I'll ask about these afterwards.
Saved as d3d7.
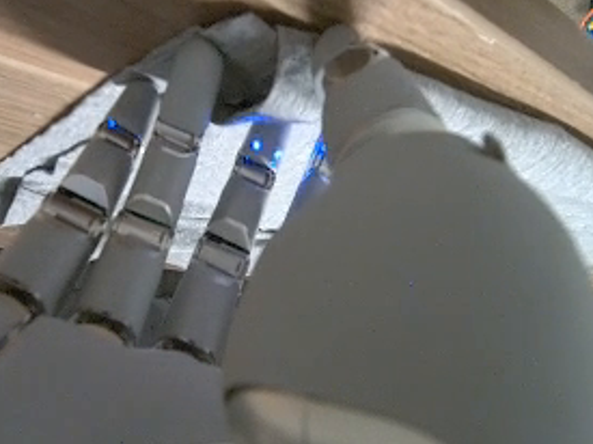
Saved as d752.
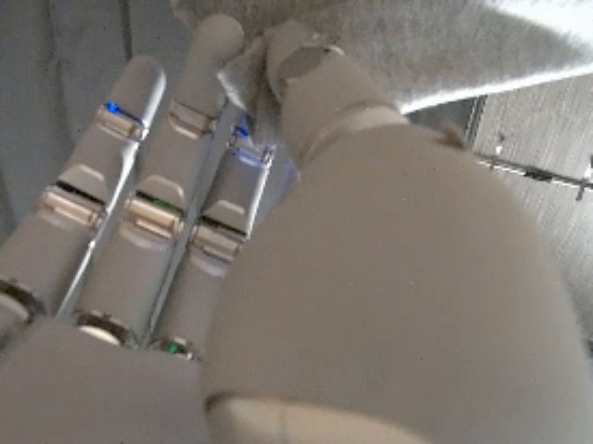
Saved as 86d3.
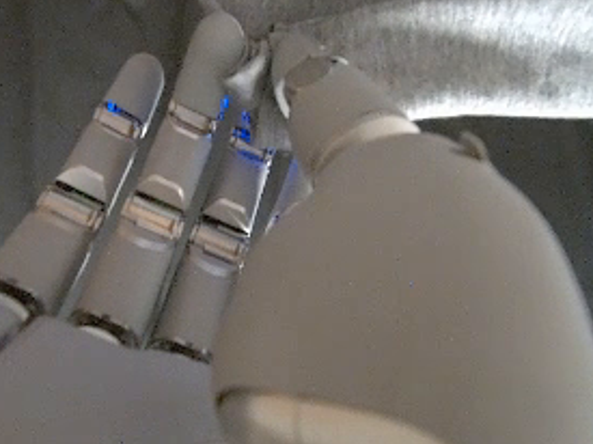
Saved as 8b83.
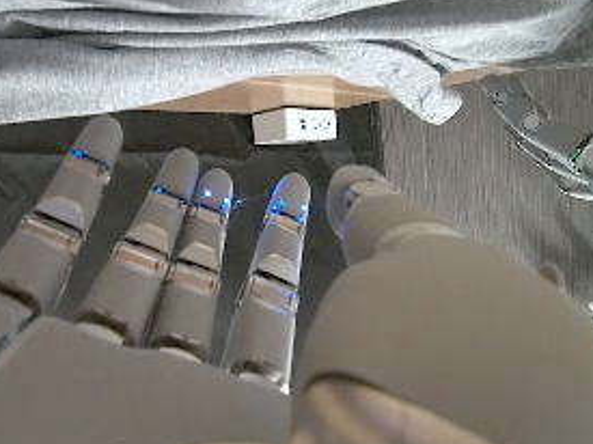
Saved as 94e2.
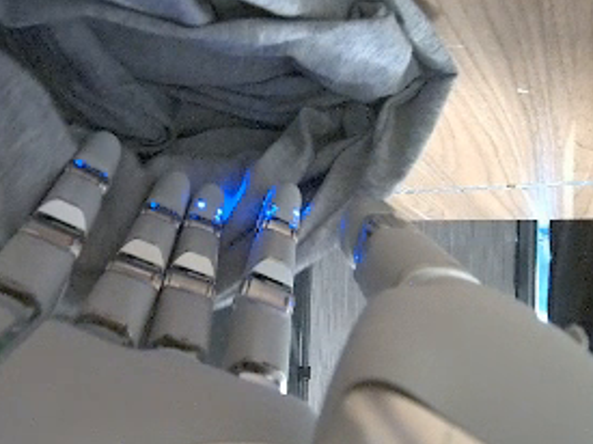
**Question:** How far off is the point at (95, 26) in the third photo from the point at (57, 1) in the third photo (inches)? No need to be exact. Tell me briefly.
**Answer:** That's roughly 1 inch.

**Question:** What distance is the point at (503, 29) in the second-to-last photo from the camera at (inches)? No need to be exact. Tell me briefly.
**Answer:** The point at (503, 29) in the second-to-last photo sits about 13 inches away.

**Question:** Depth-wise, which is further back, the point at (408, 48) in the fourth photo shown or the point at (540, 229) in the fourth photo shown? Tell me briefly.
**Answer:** Probably the point at (540, 229) in the fourth photo shown.

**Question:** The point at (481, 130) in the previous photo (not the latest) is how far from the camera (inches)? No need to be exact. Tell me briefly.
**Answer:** 72 inches from the camera.

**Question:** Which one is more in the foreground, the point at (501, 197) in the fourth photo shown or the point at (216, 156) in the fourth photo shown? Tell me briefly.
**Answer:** The point at (216, 156) in the fourth photo shown sits closer.

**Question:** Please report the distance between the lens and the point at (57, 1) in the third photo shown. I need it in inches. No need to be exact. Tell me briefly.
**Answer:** 11 inches or so.

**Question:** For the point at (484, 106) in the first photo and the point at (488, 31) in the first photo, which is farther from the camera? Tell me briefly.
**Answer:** I'd go with the point at (484, 106) in the first photo.

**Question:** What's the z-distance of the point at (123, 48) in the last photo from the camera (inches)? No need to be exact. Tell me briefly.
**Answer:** Approximately 7 inches.

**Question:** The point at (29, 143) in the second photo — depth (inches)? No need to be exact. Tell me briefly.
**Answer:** Its depth is about 21 inches.

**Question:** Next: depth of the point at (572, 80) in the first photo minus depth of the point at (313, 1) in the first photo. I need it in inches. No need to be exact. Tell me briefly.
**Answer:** It's 2 inches deeper.

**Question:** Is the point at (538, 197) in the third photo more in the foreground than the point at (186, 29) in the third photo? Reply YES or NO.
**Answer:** NO.

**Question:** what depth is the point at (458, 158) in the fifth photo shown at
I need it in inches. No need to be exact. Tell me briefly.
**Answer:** 17 inches, roughly.

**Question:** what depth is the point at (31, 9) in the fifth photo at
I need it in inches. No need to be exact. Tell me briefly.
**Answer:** 6 inches.

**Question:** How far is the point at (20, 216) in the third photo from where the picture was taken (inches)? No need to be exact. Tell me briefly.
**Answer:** I'd say 11 inches.

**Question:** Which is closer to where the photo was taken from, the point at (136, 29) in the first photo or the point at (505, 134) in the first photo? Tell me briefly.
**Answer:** The point at (136, 29) in the first photo, by the look of it.

